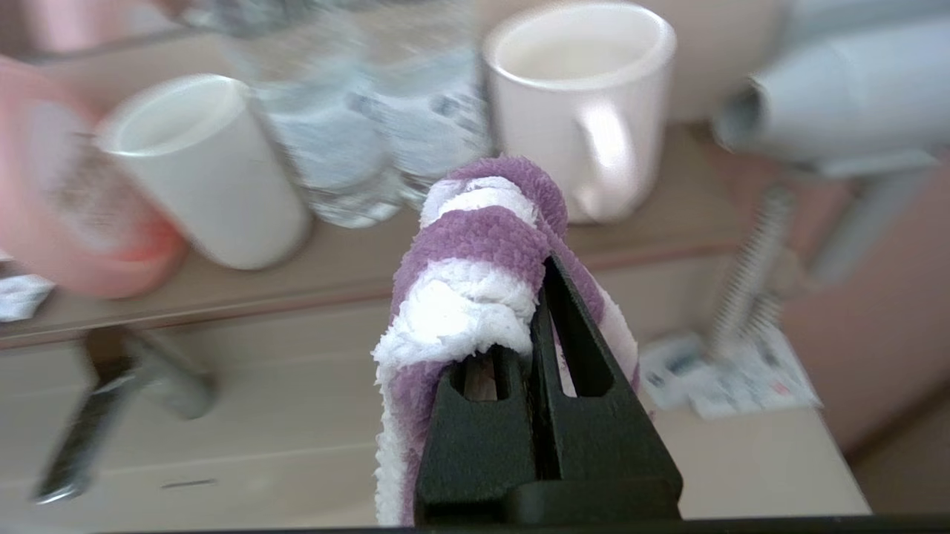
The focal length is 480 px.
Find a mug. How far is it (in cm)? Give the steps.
Location: (579, 56)
Endpoints: (493, 112), (665, 112)
Span in pixels = 665 − 493 = 172 px
True span ≈ 8.4 cm
Depth = focal length × true span ÷ span in pixels = 480 × 8.4 ÷ 172 = 23.4 cm
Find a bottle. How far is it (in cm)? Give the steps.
Location: (424, 67)
Endpoints: (375, 106), (482, 81)
Span in pixels = √((482 − 375)² + (106 − 81)²) = 110 px
True span ≈ 5.5 cm
Depth = focal length × true span ÷ span in pixels = 480 × 5.5 ÷ 110 = 24.0 cm
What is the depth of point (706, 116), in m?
0.319
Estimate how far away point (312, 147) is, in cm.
25.1
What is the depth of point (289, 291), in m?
0.286
